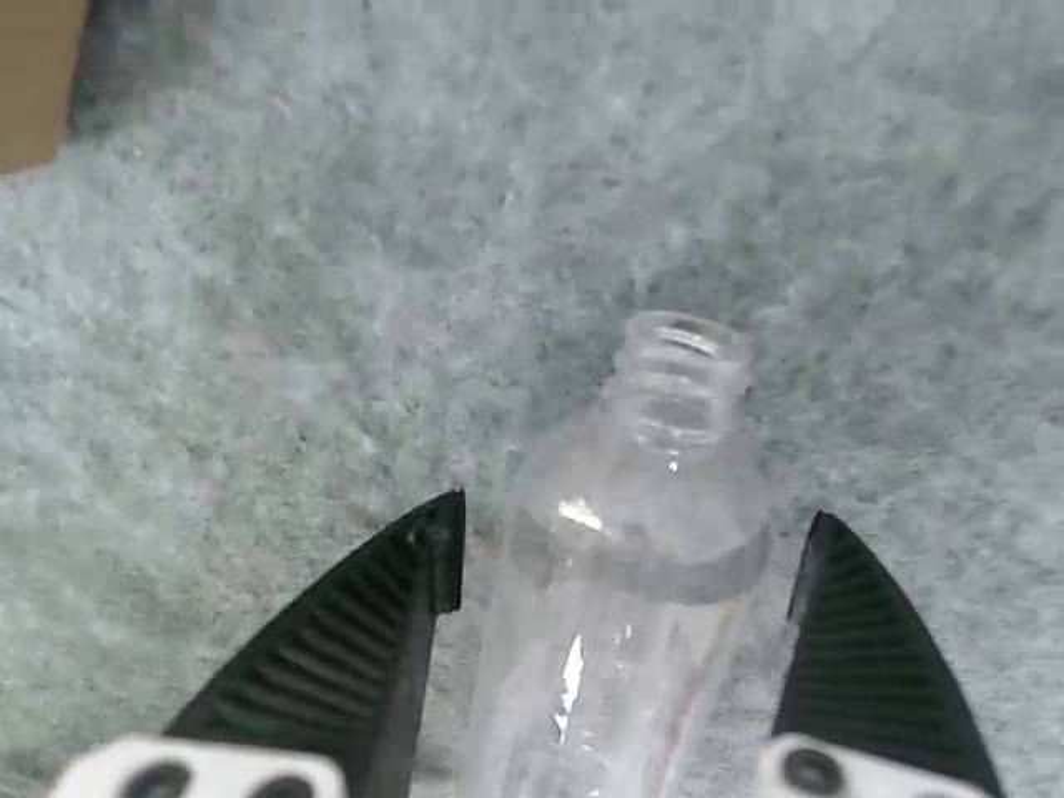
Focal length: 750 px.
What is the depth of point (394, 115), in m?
0.114
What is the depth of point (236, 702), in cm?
8.4
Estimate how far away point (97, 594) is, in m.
0.157
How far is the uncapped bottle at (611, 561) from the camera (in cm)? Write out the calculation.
Physical span ≈ 5.0 cm
Endpoints: (504, 542), (752, 588)
Span in the image = √((752 − 504)² + (588 − 542)²) = 252 px
Depth = focal length × physical span / span in the image = 750 × 5.0 / 252 = 14.9 cm
